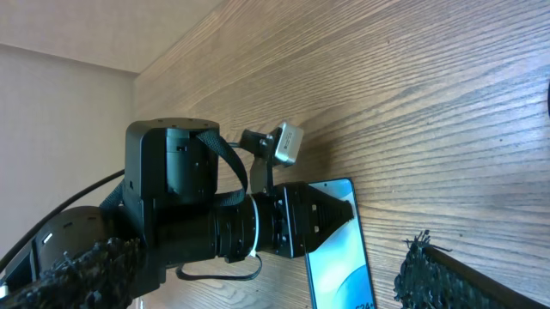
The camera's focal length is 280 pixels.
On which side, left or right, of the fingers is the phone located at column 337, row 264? Right
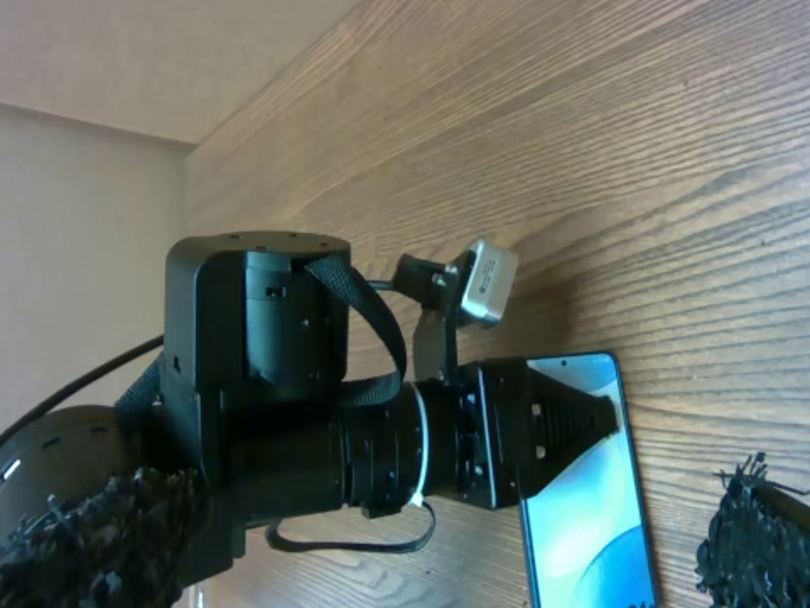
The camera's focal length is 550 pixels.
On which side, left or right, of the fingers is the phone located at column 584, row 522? Right
